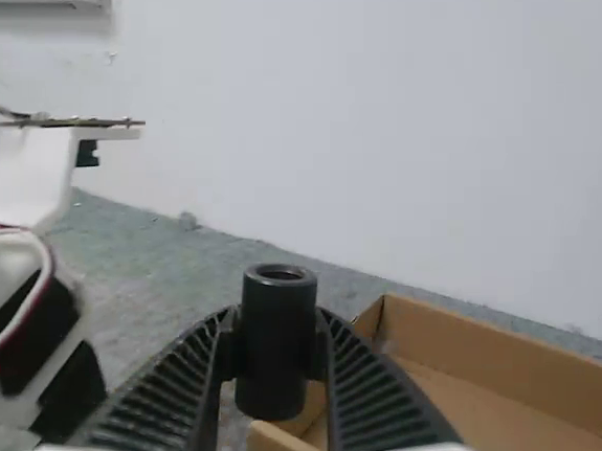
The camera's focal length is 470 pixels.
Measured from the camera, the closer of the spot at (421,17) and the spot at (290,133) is the spot at (421,17).
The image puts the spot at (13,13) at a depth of 63.1 centimetres.
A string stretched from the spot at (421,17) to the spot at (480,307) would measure 25.7 centimetres.
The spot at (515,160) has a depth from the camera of 38.9 centimetres.
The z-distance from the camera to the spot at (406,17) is 40.7 centimetres.
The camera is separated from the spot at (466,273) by 42.6 centimetres.
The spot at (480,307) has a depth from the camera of 41.8 centimetres.
